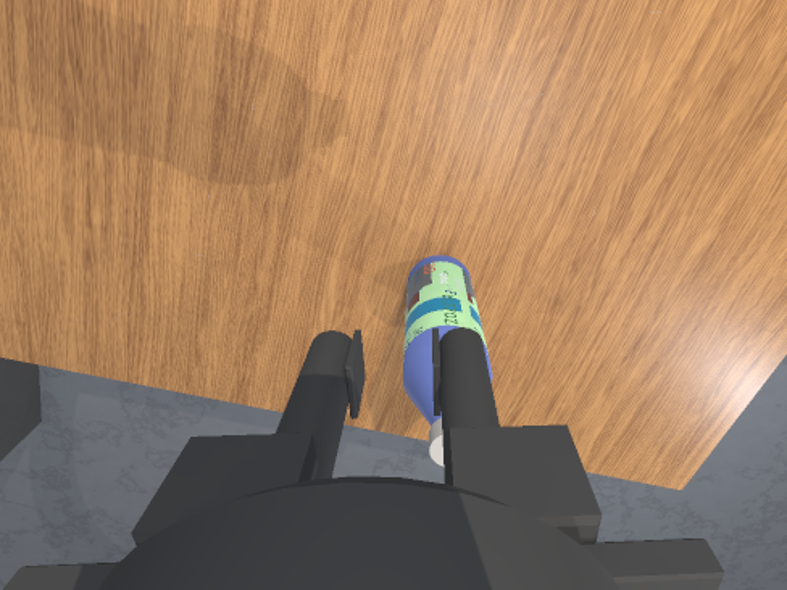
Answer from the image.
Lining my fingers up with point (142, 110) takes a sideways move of 23.0 cm left.
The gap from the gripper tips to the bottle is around 21.9 cm.
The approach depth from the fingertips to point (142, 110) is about 28.6 cm.
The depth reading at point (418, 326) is 33.7 cm.
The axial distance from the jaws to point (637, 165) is 29.3 cm.
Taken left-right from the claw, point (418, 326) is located 0.1 cm right.
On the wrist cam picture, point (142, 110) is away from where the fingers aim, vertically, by 4.2 cm up.
